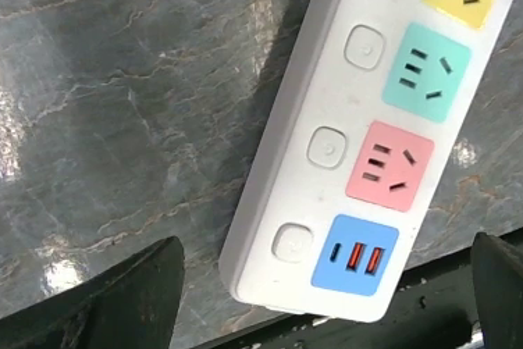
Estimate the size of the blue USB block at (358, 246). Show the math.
True size ≈ 3.3 cm
Edge pixels: (341, 291), (368, 221)
Size in pixels = √((368 − 341)² + (291 − 221)²) = 75 px
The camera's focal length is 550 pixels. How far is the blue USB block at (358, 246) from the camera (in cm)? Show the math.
Distance from the camera = focal length × true size / size in pixels = 550 × 3.3 / 75 = 24.2 cm
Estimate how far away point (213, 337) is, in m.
0.26
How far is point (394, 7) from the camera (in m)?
0.21
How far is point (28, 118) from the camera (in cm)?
20.2
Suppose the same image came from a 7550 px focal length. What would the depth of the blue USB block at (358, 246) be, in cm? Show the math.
Distance from the camera = focal length × true size / size in pixels = 7550 × 3.3 / 75 = 332.2 cm
